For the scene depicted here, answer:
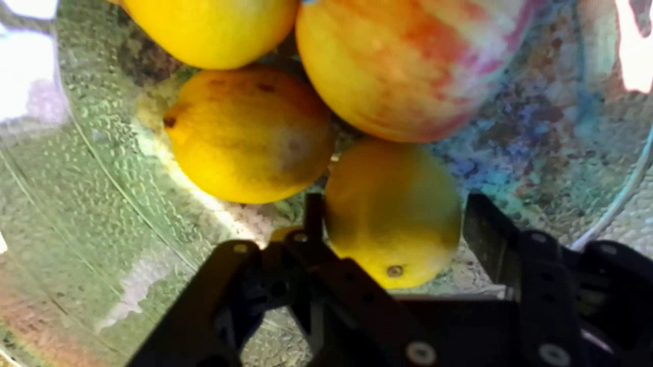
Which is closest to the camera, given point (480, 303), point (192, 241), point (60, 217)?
point (480, 303)

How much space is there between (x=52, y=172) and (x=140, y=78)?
0.205 feet

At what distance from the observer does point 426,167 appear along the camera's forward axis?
14.0 cm

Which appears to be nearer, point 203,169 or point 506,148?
point 203,169

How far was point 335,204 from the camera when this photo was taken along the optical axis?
0.457 ft

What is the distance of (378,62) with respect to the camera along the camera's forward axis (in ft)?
0.338

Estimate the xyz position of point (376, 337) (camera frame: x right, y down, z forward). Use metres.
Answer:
(0.009, 0.030, 0.073)

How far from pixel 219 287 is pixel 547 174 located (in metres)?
0.172

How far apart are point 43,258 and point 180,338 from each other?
10.4 centimetres

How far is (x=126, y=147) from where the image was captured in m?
0.195

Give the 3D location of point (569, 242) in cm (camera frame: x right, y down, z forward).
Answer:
(13.0, 3.1, 20.3)

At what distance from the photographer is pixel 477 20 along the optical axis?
0.307 feet

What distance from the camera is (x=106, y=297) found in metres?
0.162

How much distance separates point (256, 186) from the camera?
13.9 centimetres

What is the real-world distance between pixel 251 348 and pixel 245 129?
5.32 inches

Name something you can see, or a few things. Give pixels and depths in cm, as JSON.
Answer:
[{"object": "lemon", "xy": [393, 216], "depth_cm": 13.1}, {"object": "yellow fruit", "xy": [214, 31], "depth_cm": 11.3}]

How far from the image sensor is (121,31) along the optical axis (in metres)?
0.178

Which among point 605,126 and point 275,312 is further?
point 275,312
